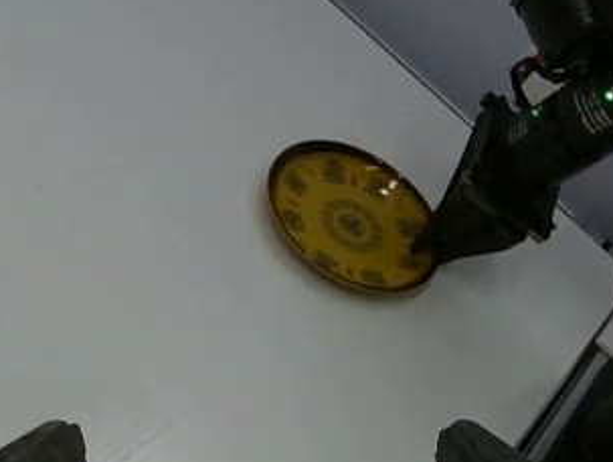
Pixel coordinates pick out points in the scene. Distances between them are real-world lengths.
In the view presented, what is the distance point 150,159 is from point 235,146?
77 millimetres

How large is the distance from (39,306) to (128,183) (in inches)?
5.04

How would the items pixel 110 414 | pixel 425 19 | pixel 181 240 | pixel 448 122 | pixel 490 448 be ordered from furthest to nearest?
pixel 425 19, pixel 448 122, pixel 181 240, pixel 110 414, pixel 490 448

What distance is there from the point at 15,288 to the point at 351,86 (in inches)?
15.67

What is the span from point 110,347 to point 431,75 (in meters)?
0.536

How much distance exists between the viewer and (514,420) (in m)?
0.580

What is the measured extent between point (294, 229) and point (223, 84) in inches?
6.25

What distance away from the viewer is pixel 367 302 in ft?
1.932

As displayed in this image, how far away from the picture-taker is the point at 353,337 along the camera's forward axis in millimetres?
560

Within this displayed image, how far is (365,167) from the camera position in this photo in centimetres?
66.8

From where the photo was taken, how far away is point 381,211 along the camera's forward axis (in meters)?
0.650

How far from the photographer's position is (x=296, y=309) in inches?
21.84

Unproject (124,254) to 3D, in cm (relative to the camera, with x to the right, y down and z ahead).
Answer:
(-12.0, 1.6, 52.2)

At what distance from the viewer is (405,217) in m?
0.660

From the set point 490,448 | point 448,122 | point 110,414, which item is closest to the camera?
point 490,448

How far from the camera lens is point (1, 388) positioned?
42.4 centimetres

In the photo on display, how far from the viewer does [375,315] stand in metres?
0.584

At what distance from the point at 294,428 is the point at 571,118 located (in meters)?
0.266

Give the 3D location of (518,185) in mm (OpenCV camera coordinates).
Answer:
(150, -31, 573)

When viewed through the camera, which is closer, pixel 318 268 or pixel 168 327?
pixel 168 327

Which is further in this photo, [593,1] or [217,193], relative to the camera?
[217,193]

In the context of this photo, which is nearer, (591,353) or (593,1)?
(593,1)

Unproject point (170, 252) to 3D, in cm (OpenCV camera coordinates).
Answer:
(-9.2, 1.5, 53.9)
